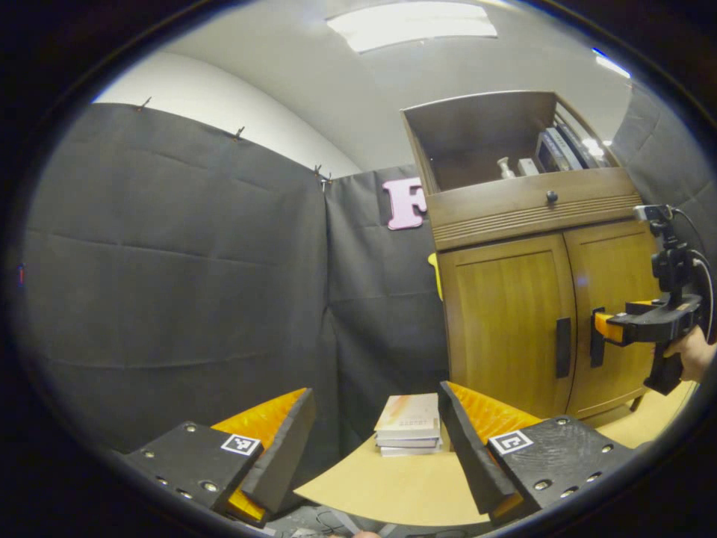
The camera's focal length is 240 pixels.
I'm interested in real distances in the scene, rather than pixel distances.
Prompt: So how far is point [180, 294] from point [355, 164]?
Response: 2.526 meters

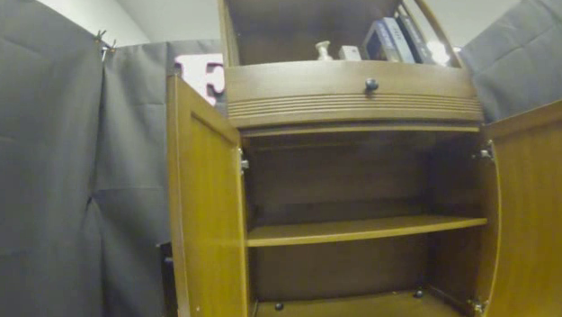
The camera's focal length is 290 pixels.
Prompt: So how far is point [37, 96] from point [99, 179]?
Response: 0.453 meters

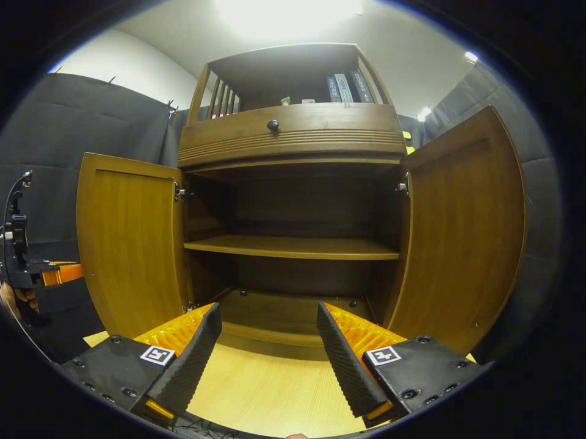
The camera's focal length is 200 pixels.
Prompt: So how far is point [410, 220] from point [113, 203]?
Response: 0.603 meters

